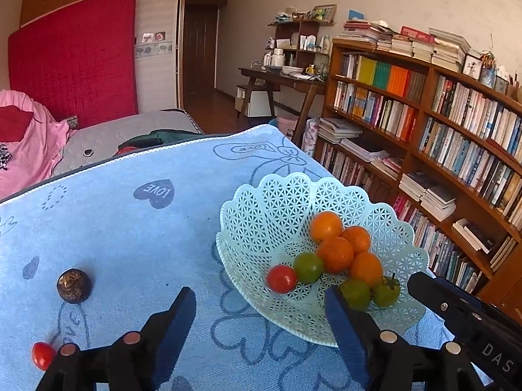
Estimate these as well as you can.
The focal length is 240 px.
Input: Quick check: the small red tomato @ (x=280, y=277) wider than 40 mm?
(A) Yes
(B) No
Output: B
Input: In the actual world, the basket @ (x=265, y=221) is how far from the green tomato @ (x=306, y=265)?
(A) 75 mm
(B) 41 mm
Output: A
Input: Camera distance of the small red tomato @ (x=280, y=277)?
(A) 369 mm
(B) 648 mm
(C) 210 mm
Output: C
